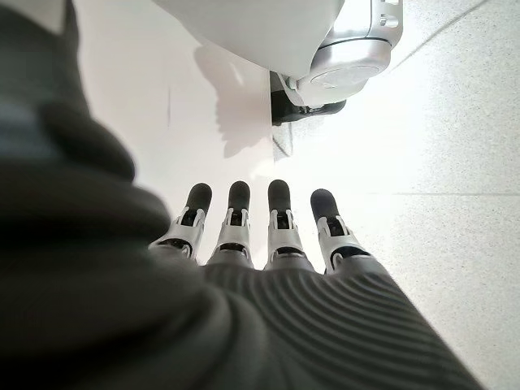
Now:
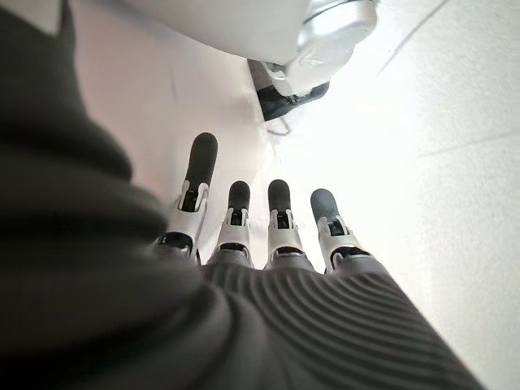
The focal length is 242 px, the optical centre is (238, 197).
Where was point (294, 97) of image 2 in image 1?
[306, 107]
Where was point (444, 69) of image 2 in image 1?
[456, 118]
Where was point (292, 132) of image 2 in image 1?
[296, 140]
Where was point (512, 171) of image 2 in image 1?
[489, 231]
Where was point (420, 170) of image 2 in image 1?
[403, 207]
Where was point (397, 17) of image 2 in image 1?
[426, 55]
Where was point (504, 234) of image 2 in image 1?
[463, 285]
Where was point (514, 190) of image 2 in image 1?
[485, 249]
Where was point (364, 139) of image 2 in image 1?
[360, 164]
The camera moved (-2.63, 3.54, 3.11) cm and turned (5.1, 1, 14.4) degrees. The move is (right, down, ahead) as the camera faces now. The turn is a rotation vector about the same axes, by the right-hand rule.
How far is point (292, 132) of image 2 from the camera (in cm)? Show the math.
Same point in image 1: (296, 140)
Lens distortion: small
Without the rotation = (296, 140) rotated by (-5.1, -1, -14.4) degrees = (278, 151)
Shift in y = 151 - 132 = 19 px
Pixels from centre = 151 - 197 = -46 px
Depth = (focal length · move down - pixels from centre · move ahead) / shift = (242 · 3.54 - (-46) · 3.11) / 19 = (856.68 - (-143.06)) / 19 = 999.74 / 19 = 52.6 cm
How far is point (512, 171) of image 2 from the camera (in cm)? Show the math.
Same point in image 1: (489, 231)
Lens distortion: too large to triangulate
Depth ≈ 45.3 cm
